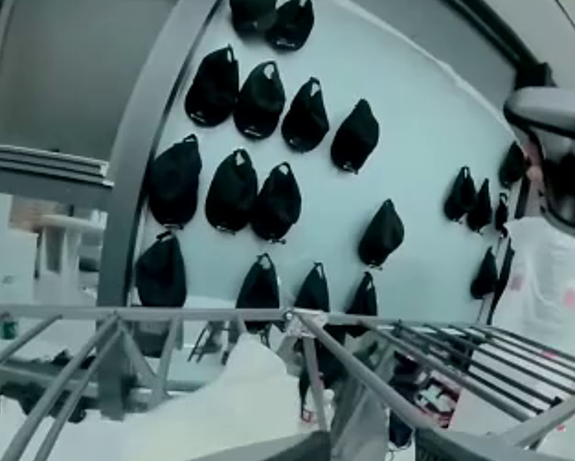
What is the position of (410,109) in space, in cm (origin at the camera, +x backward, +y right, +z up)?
(-109.9, 48.9, 54.1)

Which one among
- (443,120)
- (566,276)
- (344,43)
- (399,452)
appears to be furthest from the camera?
(443,120)

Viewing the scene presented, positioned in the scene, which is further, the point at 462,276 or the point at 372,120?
the point at 462,276

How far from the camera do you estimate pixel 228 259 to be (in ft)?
3.13

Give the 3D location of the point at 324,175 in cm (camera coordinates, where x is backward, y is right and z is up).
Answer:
(-102.5, 12.7, 20.2)

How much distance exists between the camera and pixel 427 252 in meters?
1.14

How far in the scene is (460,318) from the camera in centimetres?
119.8

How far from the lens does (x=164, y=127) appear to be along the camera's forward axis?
0.85 meters

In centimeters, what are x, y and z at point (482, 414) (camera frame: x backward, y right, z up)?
(-67.5, 66.6, -64.8)

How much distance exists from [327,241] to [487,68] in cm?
145.7

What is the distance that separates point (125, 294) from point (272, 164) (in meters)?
0.61

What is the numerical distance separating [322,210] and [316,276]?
0.24 metres

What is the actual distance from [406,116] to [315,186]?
0.52 meters

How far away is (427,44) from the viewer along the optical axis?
1.19 meters

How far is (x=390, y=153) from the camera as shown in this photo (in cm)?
108.1

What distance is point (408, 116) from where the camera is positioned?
1097 millimetres

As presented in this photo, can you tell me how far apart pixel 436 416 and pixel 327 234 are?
2.931 feet

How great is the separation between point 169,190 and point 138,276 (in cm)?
26.2

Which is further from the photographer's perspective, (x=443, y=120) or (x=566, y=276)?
(x=443, y=120)

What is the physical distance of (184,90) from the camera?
88.7 cm

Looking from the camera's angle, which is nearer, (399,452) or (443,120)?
(399,452)

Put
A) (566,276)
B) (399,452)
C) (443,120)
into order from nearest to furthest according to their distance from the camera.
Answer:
(566,276)
(399,452)
(443,120)

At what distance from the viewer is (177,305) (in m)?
0.86
